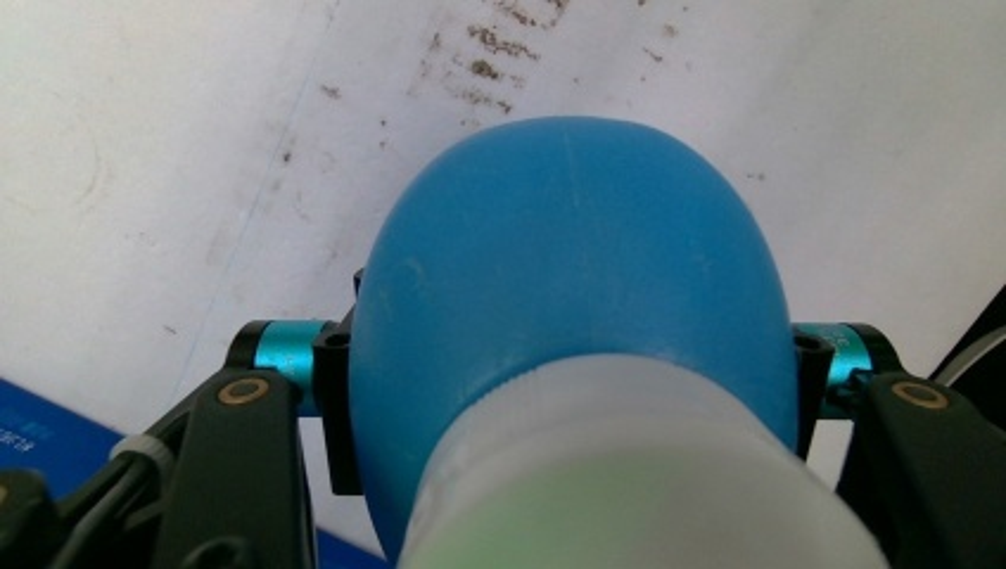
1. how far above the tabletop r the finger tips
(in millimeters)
105
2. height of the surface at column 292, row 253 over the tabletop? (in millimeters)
0
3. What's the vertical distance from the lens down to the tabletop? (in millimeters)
212
